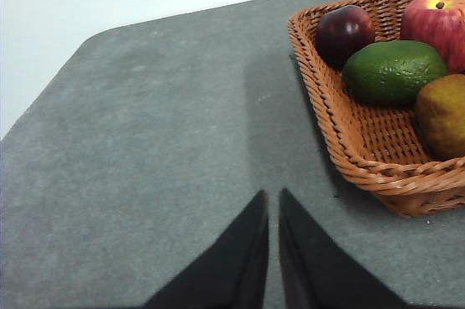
**Question:** If the gripper ignored the item closer to the image's top edge, which of the red apple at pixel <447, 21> or the green fruit at pixel <386, 73> would it pick?
**Answer:** The green fruit.

**Question:** Scanning the photo from top to bottom, do you reach the green fruit at pixel <386, 73> before the red apple?
**Answer:** No.

